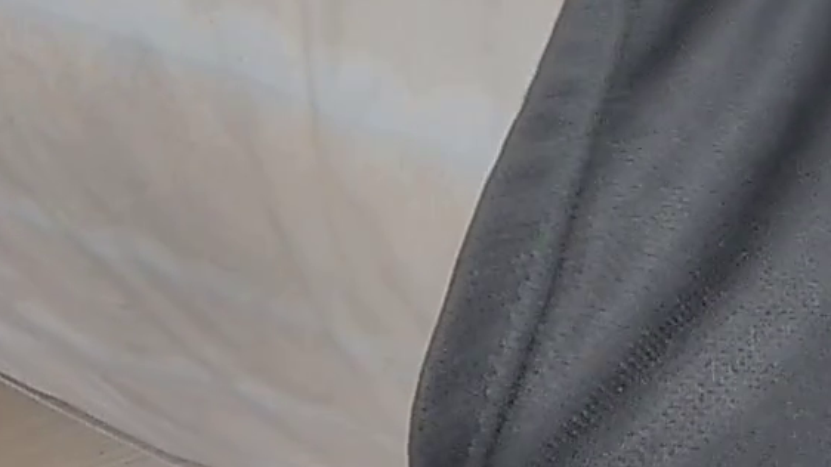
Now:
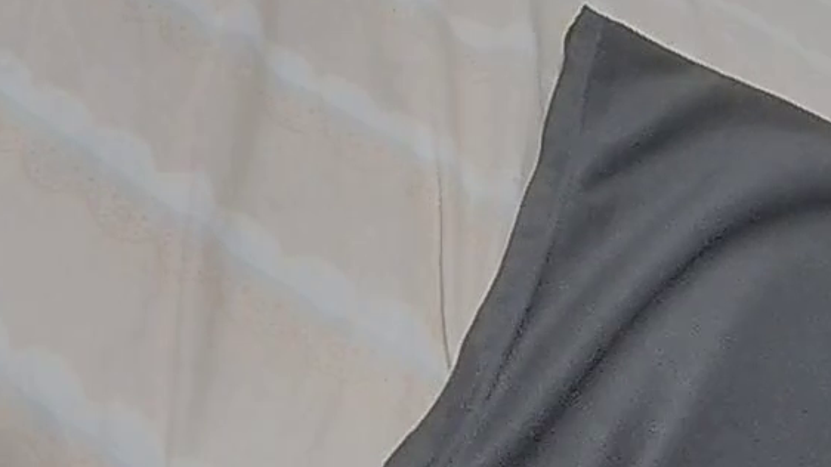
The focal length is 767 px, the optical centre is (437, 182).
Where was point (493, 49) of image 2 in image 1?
out of view
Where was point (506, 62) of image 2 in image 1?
out of view
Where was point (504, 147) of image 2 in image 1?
out of view
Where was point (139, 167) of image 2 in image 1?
out of view
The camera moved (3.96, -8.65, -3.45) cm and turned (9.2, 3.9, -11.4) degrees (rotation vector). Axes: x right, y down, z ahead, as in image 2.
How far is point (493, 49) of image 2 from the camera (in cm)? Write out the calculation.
Match in image 1: out of view, so can't triangulate
Estimated depth ≈ 33.6 cm
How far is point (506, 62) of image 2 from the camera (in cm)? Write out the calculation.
Match in image 1: out of view, so can't triangulate
Estimated depth ≈ 33.2 cm
